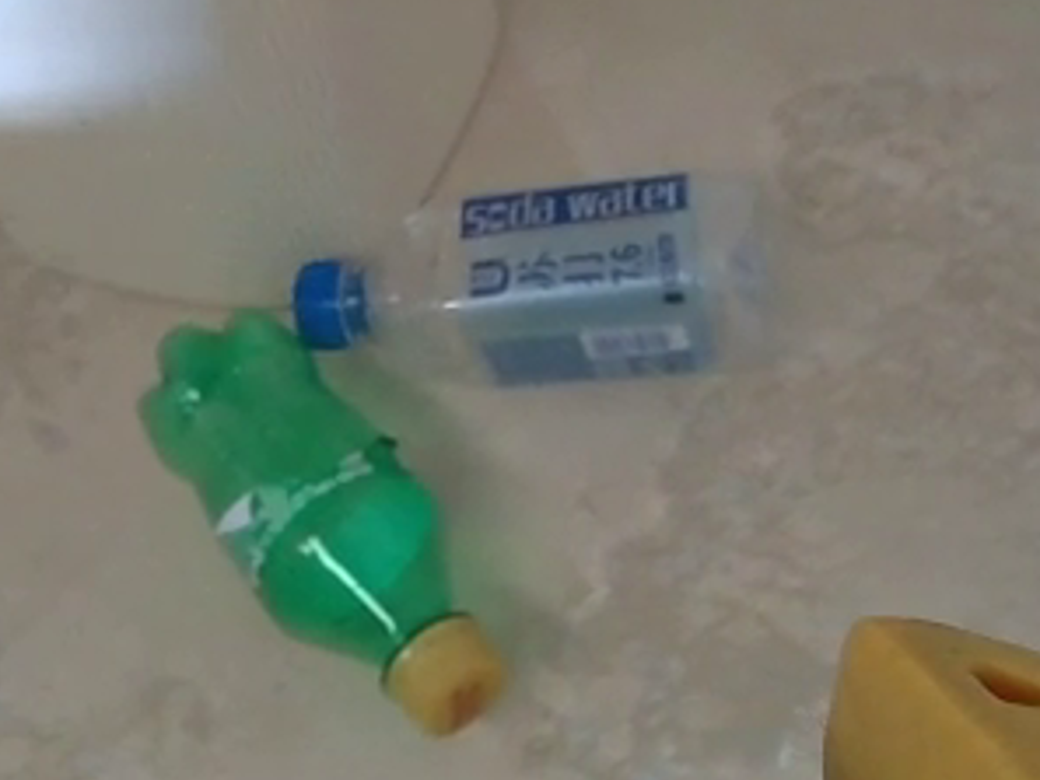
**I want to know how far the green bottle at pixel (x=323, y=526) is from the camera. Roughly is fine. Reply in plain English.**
The green bottle at pixel (x=323, y=526) has a depth from the camera of 40 centimeters.

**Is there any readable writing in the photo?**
Yes, a label reads "soda water".

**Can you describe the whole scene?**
A green plastic bottle with a yellow cap and a clear bottle labelled "soda water" with a blue cap lie on their sides on a beige, marbled surface. A yellow gripper finger with a slot in it reaches in at the bottom right corner. A bright patch of light shows in the top left corner.

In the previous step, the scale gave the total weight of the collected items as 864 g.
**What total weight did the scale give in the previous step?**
864 g

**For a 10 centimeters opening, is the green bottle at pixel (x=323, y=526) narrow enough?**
yes

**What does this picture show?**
Two plastic bottles, one green with a yellow cap and one clear with a blue cap, lie on a beige mottled surface.

